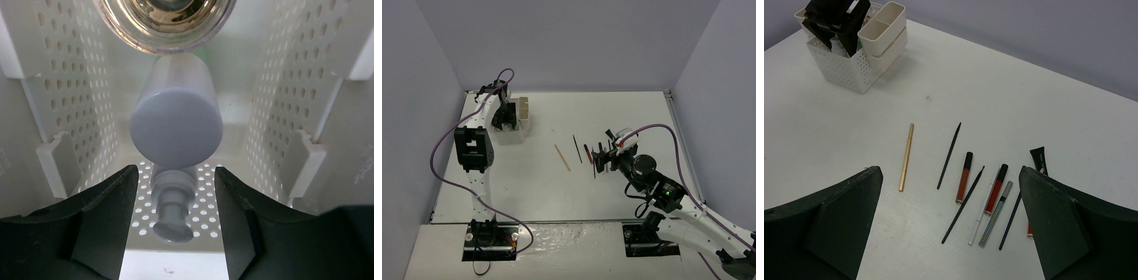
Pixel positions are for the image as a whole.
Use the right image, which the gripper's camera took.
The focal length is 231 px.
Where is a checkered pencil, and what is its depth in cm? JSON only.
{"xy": [996, 214], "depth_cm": 39.2}
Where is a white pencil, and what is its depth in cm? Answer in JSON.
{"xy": [981, 213], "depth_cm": 39.5}
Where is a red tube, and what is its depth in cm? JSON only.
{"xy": [963, 178], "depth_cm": 42.3}
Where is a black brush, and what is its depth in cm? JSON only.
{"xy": [949, 155], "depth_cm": 45.8}
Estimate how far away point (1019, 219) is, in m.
0.39
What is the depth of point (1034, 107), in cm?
53.7
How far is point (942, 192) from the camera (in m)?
0.42
